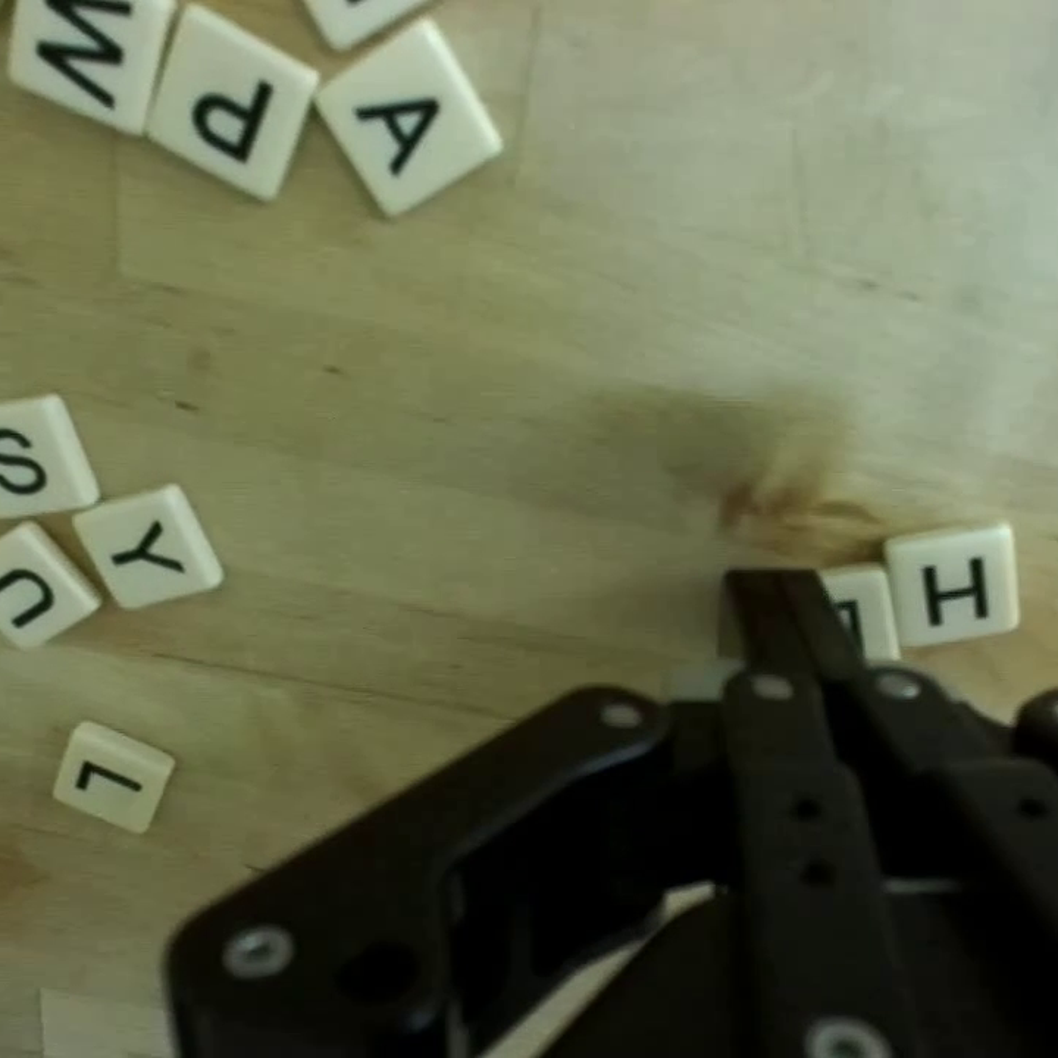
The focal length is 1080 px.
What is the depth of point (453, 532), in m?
0.174
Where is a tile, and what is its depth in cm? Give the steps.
Location: (410, 116)
Edge pixels: (347, 158), (469, 81)
Size in pixels = sqrt((469 - 347)^2 + (158 - 81)^2) = 144 px
Real size: about 1.9 cm
Distance from the camera = focal length * real size / size in pixels = 1080 * 1.9 / 144 = 14.2 cm
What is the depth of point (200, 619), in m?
0.187
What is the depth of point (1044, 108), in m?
0.138
